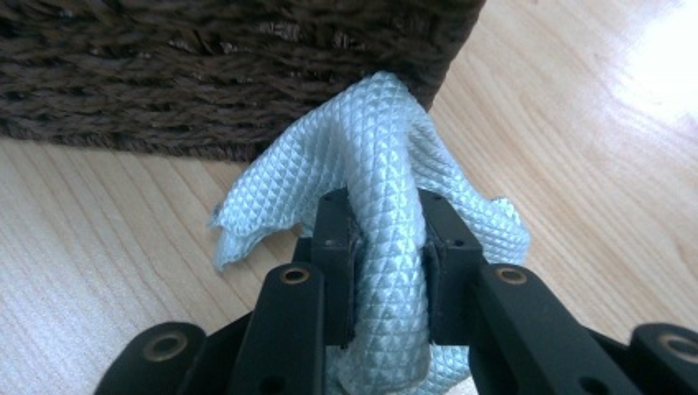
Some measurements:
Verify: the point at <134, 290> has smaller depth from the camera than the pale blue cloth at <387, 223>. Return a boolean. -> false
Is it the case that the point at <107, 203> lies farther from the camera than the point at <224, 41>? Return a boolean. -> true
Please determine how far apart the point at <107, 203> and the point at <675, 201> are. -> about 224 mm
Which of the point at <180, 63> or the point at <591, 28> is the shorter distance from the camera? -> the point at <180, 63>
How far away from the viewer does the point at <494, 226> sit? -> about 101 mm
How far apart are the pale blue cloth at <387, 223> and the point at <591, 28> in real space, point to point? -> about 169 mm
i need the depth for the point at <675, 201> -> about 146 mm
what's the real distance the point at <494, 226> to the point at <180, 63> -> about 94 mm
